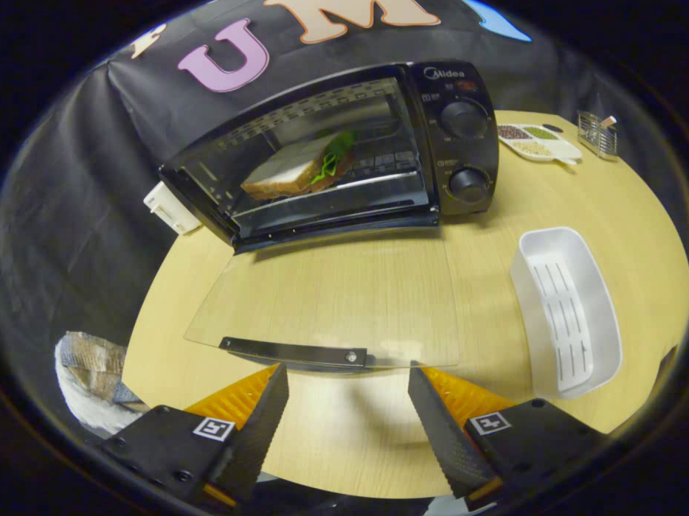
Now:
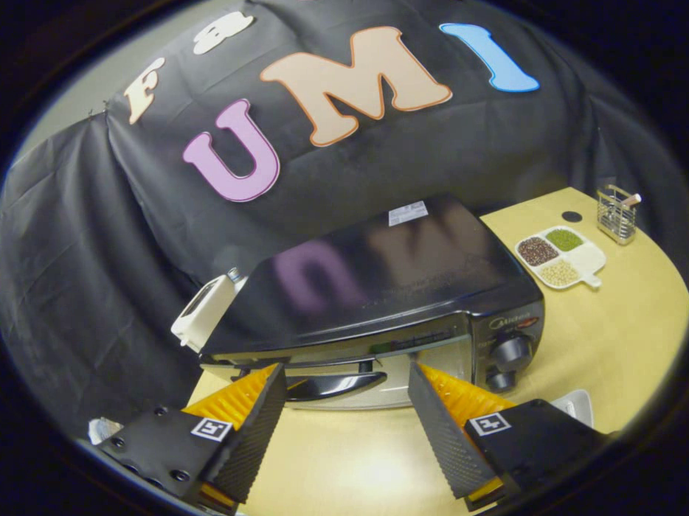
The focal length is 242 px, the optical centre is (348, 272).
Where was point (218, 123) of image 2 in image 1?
[217, 37]
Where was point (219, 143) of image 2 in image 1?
[215, 50]
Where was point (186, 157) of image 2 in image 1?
[180, 66]
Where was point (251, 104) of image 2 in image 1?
[251, 21]
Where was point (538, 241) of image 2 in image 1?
[513, 128]
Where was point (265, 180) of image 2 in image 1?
[253, 72]
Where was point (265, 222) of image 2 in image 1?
[247, 108]
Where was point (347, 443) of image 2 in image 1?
[294, 281]
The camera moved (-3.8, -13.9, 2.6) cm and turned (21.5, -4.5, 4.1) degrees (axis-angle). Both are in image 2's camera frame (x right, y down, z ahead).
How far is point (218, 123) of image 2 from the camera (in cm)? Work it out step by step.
Same point in image 1: (217, 37)
Lens distortion: too large to triangulate
Estimated depth: about 45.0 cm
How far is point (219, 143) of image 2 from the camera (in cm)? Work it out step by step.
Same point in image 1: (215, 50)
Lens distortion: too large to triangulate
Estimated depth: about 49.4 cm
